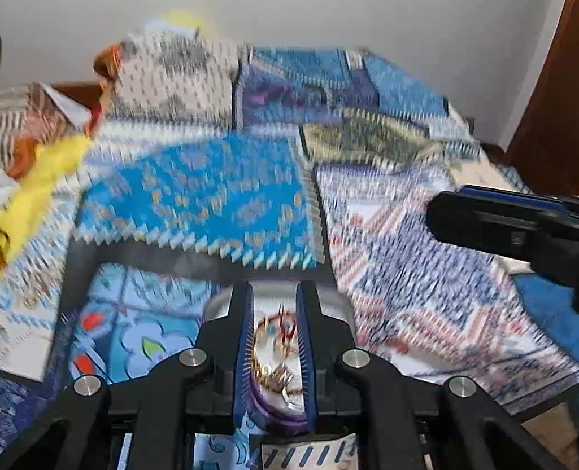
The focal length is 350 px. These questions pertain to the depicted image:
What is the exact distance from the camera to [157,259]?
10.08 inches

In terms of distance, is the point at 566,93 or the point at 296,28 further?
the point at 566,93

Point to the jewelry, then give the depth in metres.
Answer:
(276, 332), 0.217 metres

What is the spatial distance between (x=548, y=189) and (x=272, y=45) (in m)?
1.783

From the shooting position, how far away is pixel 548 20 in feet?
4.684

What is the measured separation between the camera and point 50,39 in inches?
41.67

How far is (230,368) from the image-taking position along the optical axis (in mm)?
82

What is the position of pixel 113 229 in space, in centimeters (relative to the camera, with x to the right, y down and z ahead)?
(-14.5, -0.2, 26.2)

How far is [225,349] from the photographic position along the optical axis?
3.50 inches

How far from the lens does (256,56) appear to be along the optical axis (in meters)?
0.691

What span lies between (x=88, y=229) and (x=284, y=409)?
21.1 centimetres

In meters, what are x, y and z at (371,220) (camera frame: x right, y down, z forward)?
(0.084, -0.014, 0.350)

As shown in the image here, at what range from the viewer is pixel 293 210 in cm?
33.4

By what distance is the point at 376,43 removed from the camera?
146.0 centimetres

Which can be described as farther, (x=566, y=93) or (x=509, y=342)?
(x=566, y=93)

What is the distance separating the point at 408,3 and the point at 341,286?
1629mm

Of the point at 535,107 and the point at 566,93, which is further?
the point at 535,107

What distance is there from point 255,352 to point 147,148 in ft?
1.334
